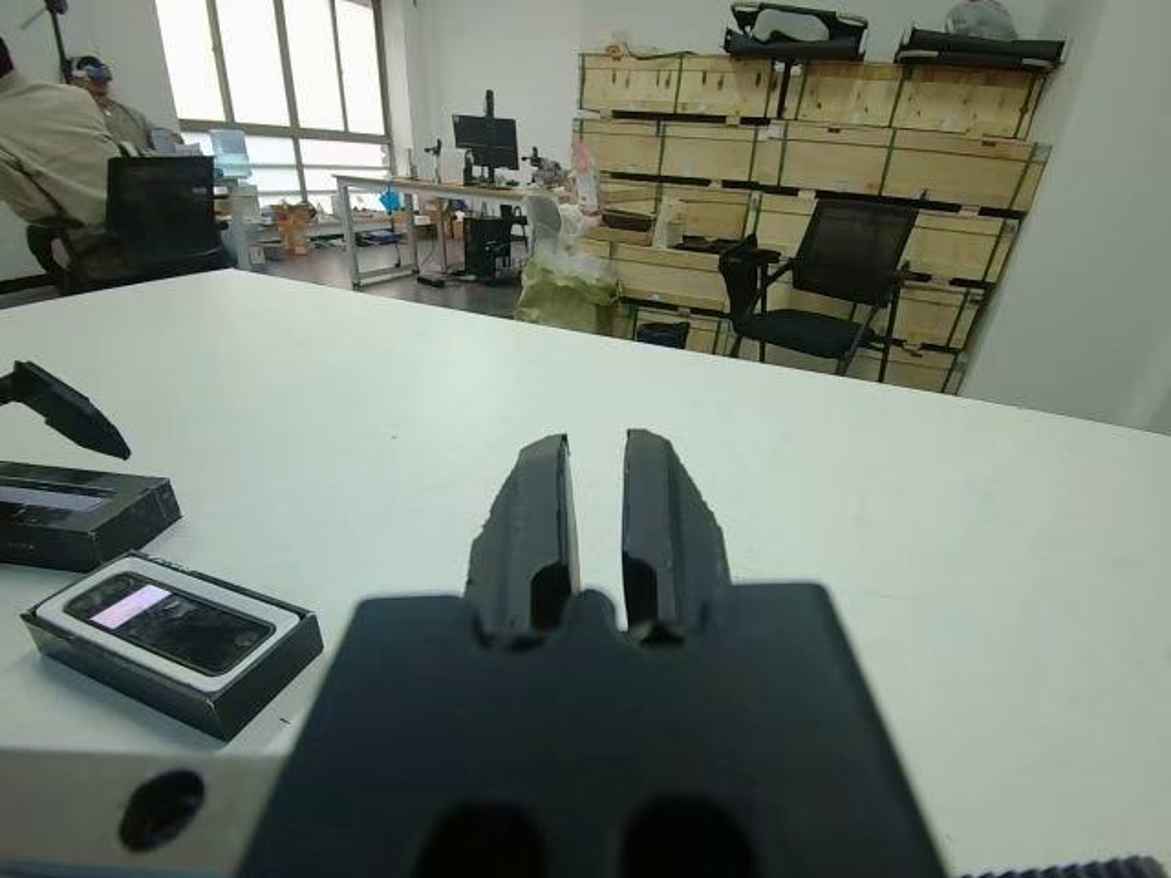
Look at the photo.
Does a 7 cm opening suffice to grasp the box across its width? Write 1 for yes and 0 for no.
1
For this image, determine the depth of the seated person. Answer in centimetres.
The camera is 176.3 cm from the seated person.
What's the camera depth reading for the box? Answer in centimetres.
The box sits about 19.2 cm away.
